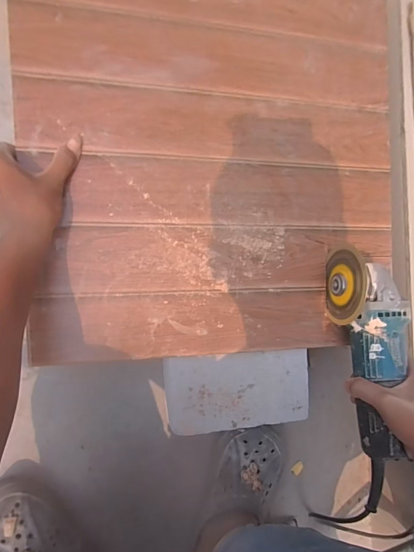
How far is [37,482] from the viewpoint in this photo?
1.365 ft

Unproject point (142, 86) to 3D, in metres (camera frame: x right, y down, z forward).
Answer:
(-0.080, -0.224, 0.445)

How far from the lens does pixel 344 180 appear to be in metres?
0.50

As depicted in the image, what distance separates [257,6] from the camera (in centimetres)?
50.0

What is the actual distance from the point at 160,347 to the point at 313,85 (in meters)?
0.41

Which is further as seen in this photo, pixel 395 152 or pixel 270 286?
pixel 395 152

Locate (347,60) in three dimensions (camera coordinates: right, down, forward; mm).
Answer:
(192, -290, 521)

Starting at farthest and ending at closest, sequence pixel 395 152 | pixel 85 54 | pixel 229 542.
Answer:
pixel 395 152, pixel 85 54, pixel 229 542

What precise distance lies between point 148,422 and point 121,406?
49 mm

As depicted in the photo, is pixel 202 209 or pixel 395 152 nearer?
pixel 202 209

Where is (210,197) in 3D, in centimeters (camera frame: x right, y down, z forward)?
(0.3, -9.4, 44.7)

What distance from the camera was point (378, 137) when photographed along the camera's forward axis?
20.75 inches

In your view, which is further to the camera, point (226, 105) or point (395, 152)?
point (395, 152)

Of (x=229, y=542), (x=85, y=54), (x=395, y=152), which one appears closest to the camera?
(x=229, y=542)

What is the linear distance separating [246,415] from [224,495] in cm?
11.7

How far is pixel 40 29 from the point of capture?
1.401 ft

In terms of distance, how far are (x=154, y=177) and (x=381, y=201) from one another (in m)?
0.33

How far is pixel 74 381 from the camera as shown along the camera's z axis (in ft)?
1.46

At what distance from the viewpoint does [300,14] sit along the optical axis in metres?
0.52

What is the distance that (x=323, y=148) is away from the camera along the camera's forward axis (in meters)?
0.50

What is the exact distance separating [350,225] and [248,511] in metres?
0.43

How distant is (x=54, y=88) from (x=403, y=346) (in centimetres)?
51.6

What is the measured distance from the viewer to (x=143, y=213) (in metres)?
0.43
